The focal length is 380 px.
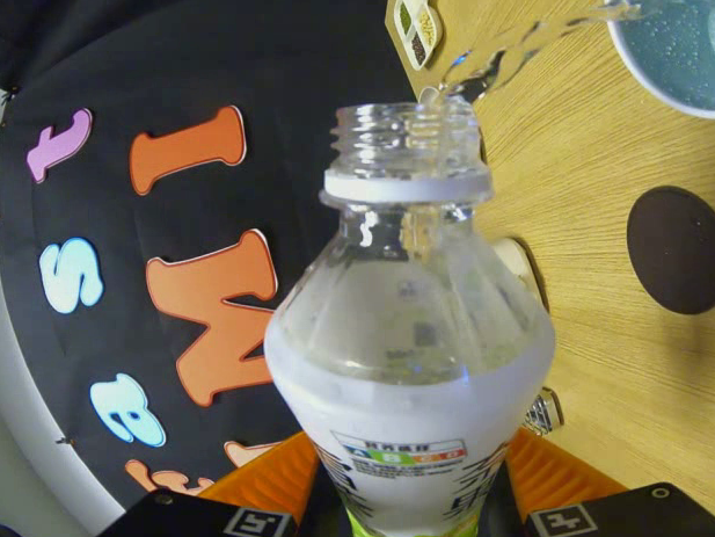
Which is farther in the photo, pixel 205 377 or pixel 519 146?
pixel 205 377

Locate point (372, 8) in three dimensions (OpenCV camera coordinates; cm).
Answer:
(0.6, -69.6, 69.4)

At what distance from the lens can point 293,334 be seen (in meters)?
0.078

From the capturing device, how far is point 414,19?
46.0 cm

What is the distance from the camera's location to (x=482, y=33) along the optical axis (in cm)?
33.7

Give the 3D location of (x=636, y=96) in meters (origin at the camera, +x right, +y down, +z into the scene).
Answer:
(0.186, -0.137, 0.182)

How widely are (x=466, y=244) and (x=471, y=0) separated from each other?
17.09 inches

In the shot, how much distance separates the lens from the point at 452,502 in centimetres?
8.7

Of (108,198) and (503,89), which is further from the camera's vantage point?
(108,198)

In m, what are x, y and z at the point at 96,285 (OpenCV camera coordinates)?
(-0.615, 0.049, 0.736)

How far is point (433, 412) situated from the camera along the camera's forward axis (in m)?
0.063

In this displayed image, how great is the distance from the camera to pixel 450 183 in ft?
0.214

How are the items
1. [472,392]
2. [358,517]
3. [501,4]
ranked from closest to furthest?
1. [472,392]
2. [358,517]
3. [501,4]

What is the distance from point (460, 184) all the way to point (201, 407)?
857 mm

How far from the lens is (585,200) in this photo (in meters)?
0.291

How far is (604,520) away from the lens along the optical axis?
0.055 m

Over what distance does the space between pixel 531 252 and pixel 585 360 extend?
16.5 cm

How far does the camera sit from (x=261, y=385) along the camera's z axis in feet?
2.402

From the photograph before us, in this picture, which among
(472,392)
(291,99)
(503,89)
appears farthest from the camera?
(291,99)

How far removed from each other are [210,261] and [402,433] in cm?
72.0

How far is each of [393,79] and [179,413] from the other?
3.147 ft

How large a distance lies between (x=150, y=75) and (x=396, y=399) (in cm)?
101.4

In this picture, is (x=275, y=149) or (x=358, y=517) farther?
(x=275, y=149)
